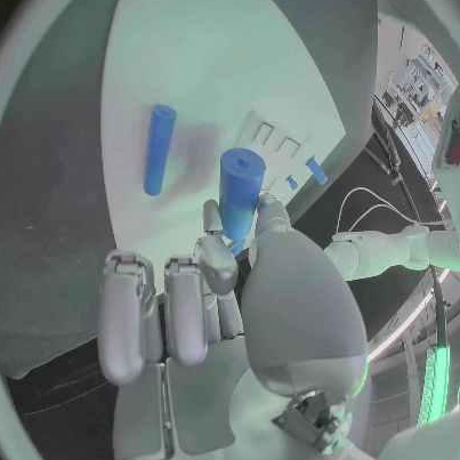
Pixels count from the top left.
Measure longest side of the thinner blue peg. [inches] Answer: 1.9 in
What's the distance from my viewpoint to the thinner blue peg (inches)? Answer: 2.9 in
